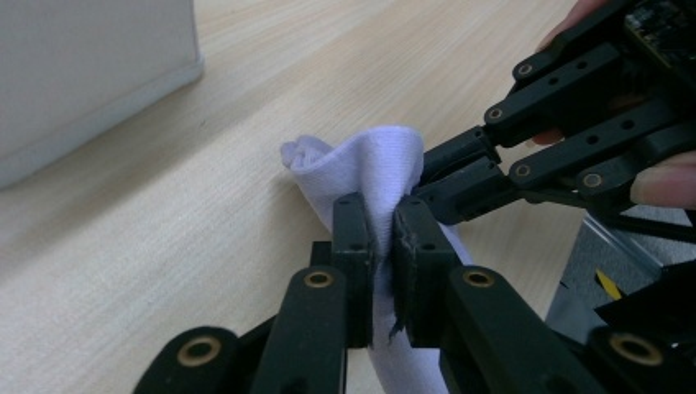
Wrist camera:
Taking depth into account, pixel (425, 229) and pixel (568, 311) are 22 cm apart.
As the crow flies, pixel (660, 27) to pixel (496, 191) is 7 cm.
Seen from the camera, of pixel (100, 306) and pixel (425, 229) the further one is pixel (100, 306).
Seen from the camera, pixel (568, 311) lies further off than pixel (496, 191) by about 11 cm.
